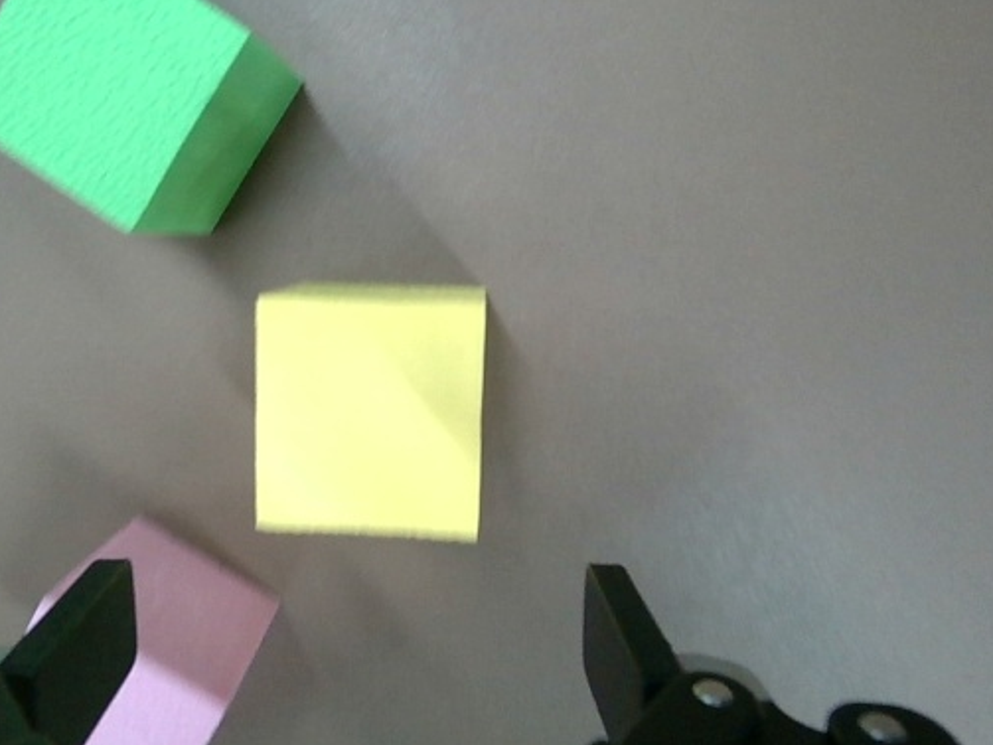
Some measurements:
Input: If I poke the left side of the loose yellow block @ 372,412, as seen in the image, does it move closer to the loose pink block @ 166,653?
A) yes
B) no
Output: B) no
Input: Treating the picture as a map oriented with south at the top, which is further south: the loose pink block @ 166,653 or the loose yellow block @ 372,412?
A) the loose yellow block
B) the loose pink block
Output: A) the loose yellow block
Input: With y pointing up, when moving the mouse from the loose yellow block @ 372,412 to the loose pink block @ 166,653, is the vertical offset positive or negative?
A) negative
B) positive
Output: A) negative
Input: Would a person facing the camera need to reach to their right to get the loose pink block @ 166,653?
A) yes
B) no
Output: A) yes
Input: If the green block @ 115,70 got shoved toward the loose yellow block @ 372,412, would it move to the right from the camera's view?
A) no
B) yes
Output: B) yes
